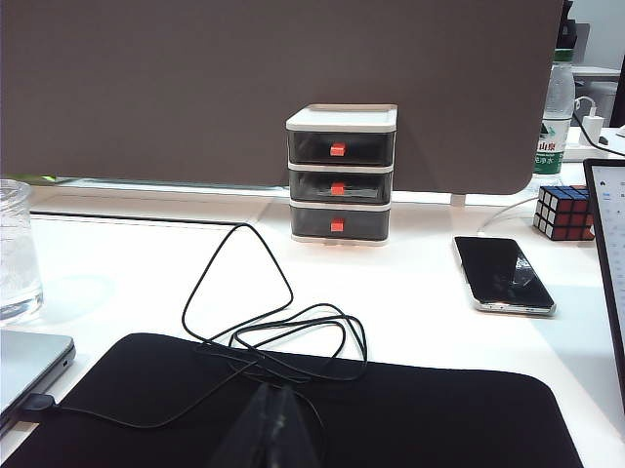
the cup seen at x=20, y=283 left or right of hand	left
the laptop lid seen at x=604, y=173 L-R distance from jaws	right 24.3 centimeters
forward reach from fingertips to the cup seen at x=20, y=283	27.1 centimeters
the laptop lid seen at x=604, y=173 forward offset from the fingertips along the approach axis	28.8 centimeters
